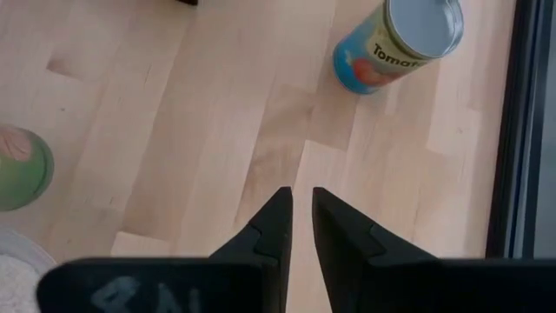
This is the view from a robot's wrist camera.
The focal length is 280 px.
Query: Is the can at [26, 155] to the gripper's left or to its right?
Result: Left
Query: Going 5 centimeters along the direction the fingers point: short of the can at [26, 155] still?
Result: Yes
